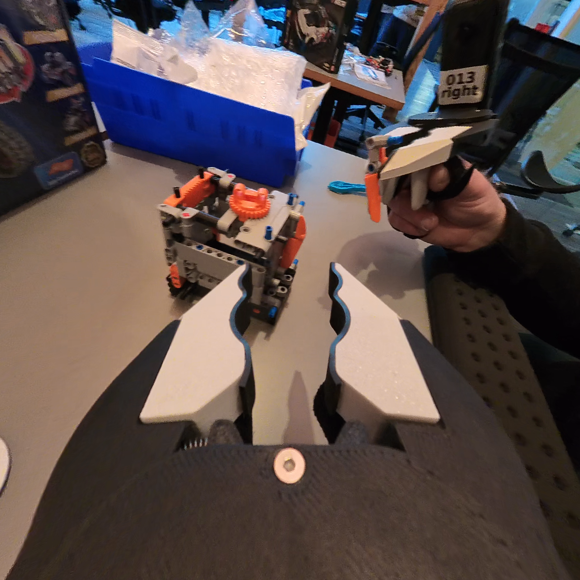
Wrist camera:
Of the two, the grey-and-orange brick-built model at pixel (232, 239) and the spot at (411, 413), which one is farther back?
My answer is the grey-and-orange brick-built model at pixel (232, 239).

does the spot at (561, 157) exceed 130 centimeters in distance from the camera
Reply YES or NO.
YES

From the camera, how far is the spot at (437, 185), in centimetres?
I'd estimate 22.1 centimeters.

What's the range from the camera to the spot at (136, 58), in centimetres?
36.1 centimeters or so.

